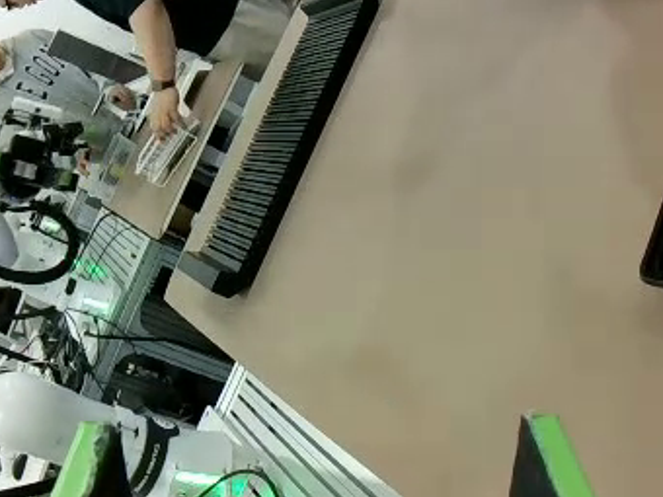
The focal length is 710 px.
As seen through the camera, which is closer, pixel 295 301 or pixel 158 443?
pixel 295 301

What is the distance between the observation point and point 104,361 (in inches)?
79.93

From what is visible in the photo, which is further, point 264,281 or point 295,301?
point 264,281

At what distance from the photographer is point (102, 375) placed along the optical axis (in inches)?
80.01

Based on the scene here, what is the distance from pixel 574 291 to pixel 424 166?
255 mm

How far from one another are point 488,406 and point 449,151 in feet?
0.870

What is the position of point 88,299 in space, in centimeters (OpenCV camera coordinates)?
(-73.7, 15.7, 205.3)

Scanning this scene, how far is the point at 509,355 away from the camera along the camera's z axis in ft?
1.618

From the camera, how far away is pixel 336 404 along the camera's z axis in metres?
0.649

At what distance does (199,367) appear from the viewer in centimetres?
222.3

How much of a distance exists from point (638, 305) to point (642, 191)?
8.2cm

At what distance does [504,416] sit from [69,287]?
6.128 feet

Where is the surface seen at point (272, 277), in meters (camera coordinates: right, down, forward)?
(-0.074, 0.036, 0.872)

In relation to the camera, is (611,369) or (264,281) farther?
(264,281)

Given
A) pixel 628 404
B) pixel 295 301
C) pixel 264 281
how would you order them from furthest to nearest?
pixel 264 281, pixel 295 301, pixel 628 404

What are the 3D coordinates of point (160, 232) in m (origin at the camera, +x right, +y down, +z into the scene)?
(-0.497, -0.045, 2.011)

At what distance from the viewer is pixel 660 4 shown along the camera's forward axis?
48.9 cm

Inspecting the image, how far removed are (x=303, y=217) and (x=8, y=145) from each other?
46.1 centimetres

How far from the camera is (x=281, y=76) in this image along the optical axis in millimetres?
1158

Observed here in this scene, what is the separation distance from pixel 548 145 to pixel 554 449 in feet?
1.510

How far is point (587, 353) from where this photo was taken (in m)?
0.435

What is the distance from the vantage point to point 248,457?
3.353ft

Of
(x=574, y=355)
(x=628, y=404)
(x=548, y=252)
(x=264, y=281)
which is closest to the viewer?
(x=628, y=404)
